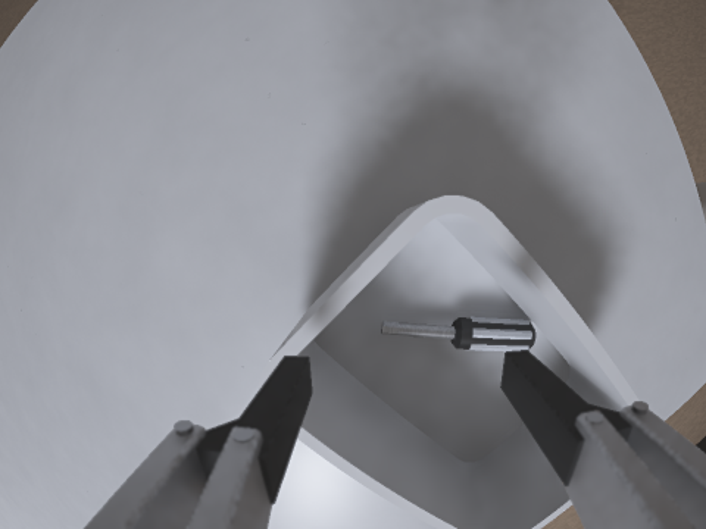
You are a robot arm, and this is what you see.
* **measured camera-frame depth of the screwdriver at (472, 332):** 19.4 centimetres
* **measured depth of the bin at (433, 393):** 22.2 centimetres
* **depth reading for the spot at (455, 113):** 20.0 centimetres
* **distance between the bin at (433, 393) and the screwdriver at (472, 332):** 5.8 centimetres
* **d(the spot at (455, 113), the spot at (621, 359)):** 23.4 centimetres
